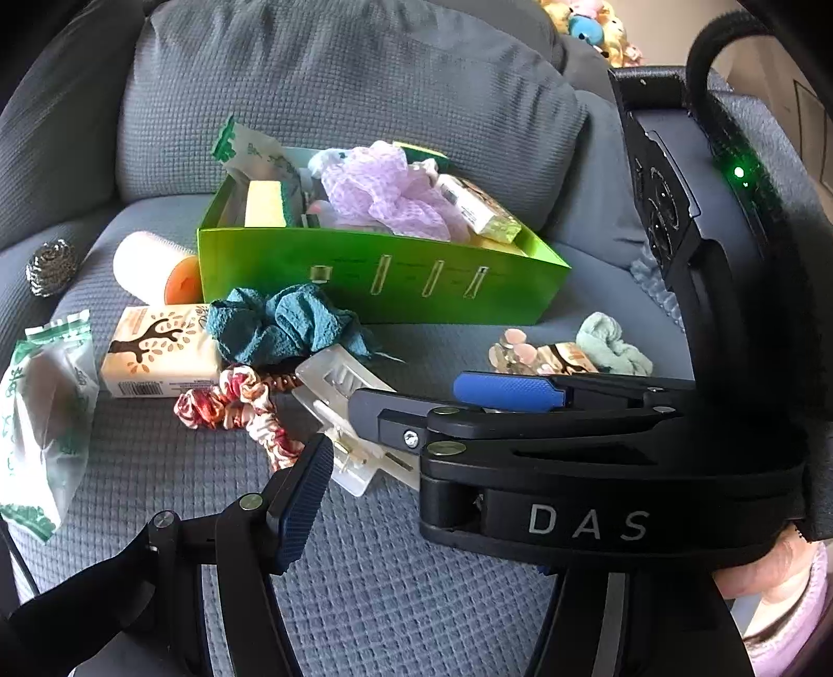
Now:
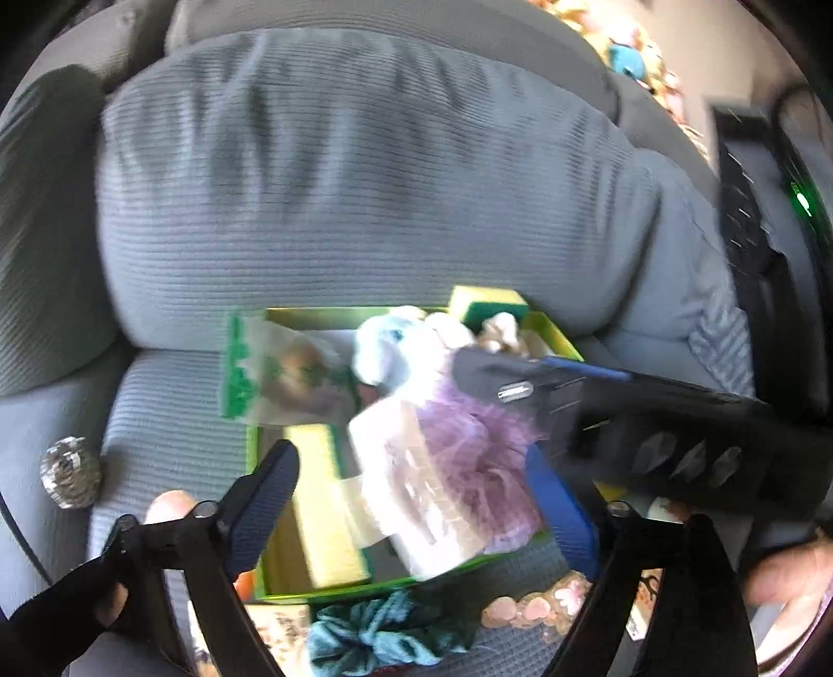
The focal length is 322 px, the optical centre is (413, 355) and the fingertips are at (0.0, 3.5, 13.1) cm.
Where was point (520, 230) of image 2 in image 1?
[448, 111]
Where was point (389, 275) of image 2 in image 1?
[341, 124]
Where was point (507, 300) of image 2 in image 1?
[431, 152]
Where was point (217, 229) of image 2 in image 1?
[225, 85]
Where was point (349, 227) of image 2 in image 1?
[317, 90]
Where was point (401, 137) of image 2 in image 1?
[364, 43]
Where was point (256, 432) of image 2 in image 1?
[230, 178]
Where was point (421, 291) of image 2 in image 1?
[365, 141]
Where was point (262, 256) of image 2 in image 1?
[253, 103]
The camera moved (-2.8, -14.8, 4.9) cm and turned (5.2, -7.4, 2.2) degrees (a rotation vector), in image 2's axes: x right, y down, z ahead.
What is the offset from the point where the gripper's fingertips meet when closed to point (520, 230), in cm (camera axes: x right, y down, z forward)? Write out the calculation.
Match in image 1: (448, 111)
Lens distortion: too large to triangulate
Depth ≈ 26.8 cm
Right of the camera ≈ 9.8 cm
Down from the camera ≈ -11.4 cm
From the fingertips = (right, down, depth) - fingertips = (9.8, -11.4, 26.8) - (0.0, 3.5, 13.1) = (9.8, -14.9, 13.7) cm
Between the fingers? no
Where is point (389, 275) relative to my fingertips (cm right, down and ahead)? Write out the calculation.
Match in image 1: (341, 124)
Lens distortion: too large to triangulate
Depth ≈ 24.5 cm
Right of the camera ≈ -1.8 cm
Down from the camera ≈ -6.3 cm
From the fingertips = (right, down, depth) - fingertips = (-1.8, -6.3, 24.5) - (0.0, 3.5, 13.1) = (-1.8, -9.8, 11.4) cm
Between the fingers? no
